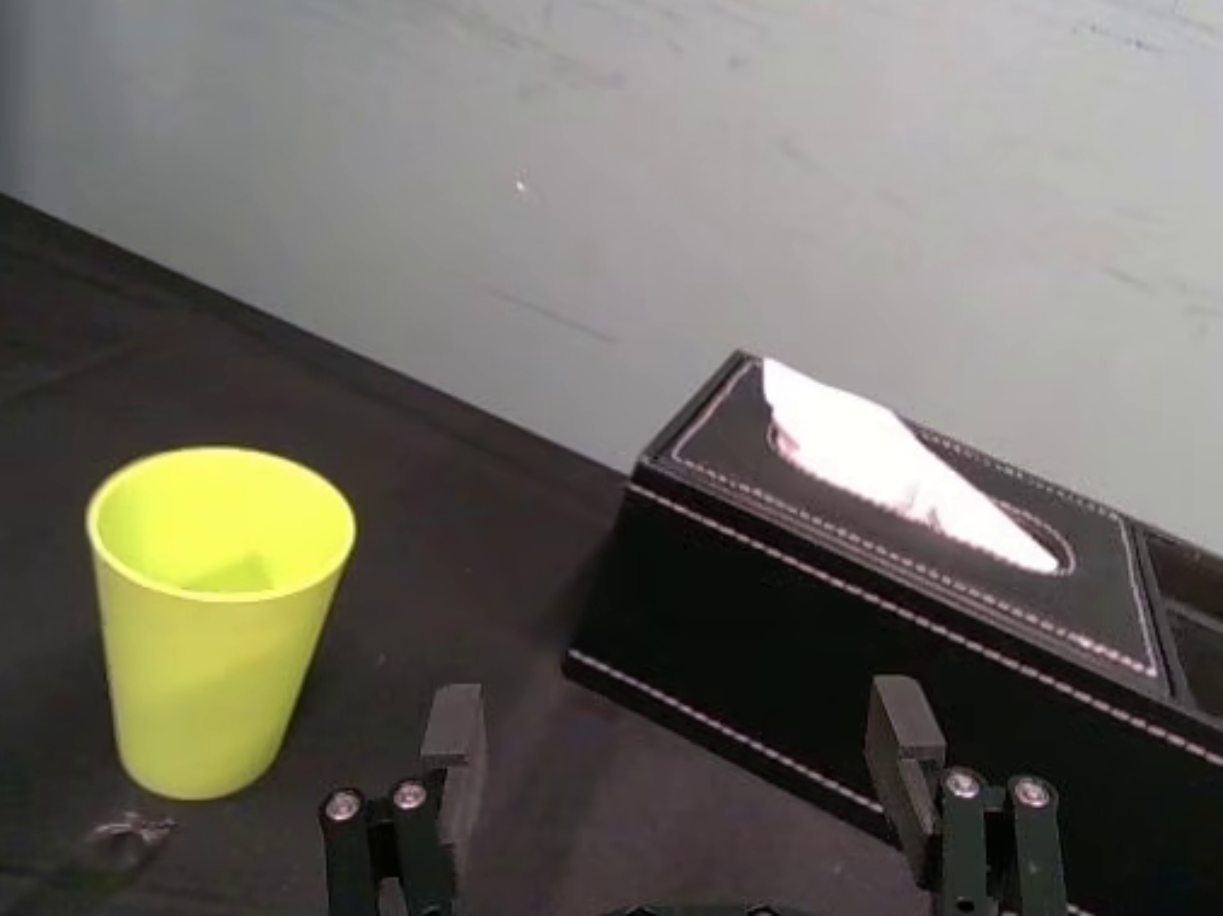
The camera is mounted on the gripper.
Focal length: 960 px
how wide the yellow-green cup is? Answer: 55 mm
From where this photo was taken, how far away is the black tissue box? Answer: 277 mm
How long is the yellow-green cup in actual size? Answer: 95 mm
From where this photo was taken, how far away is the yellow-green cup? Answer: 277 mm
